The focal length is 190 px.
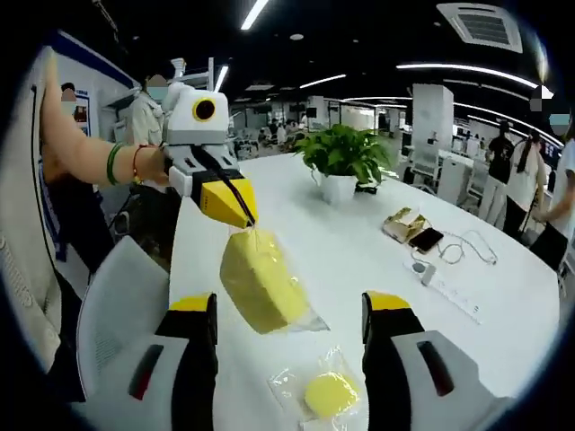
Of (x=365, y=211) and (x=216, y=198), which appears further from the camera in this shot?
(x=365, y=211)

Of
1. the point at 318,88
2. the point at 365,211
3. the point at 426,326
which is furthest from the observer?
the point at 318,88

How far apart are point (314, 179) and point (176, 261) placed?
0.849 meters

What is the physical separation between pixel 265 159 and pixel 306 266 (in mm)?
1443

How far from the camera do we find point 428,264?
404 millimetres

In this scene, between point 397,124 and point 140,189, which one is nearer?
point 140,189

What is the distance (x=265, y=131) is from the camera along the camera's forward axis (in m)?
5.710

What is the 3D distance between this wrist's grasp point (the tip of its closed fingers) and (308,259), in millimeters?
369

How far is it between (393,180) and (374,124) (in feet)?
16.897

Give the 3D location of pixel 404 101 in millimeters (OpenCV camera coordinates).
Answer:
(3366, -3229, 4016)

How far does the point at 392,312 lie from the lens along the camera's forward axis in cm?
7.3

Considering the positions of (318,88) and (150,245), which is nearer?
(150,245)

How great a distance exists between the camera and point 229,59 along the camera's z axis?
292.7cm

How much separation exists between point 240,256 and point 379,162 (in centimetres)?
68.6

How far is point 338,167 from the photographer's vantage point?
67.5cm

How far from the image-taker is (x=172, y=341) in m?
0.053

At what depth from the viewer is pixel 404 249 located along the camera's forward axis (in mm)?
480

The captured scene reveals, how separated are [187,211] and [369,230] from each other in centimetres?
78.3

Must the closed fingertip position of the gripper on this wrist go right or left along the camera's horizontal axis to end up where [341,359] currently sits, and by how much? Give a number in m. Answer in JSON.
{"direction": "right", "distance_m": 0.079}

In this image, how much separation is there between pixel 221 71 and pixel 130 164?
183.80 inches

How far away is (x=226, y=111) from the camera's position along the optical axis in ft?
0.643

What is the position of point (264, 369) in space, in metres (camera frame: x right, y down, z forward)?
(-0.040, 0.262, 0.234)

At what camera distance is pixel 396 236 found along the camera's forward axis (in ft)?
1.708

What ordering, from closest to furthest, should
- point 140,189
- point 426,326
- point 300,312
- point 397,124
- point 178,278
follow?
point 300,312, point 426,326, point 178,278, point 140,189, point 397,124

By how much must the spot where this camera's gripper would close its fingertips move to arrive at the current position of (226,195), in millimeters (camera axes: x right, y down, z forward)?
(-62, -69, 22)

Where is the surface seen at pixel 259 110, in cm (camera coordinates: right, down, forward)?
(-92.2, -322.6, 535.9)

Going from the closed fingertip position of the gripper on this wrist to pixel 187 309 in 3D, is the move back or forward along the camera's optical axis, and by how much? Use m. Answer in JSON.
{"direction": "back", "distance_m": 0.047}
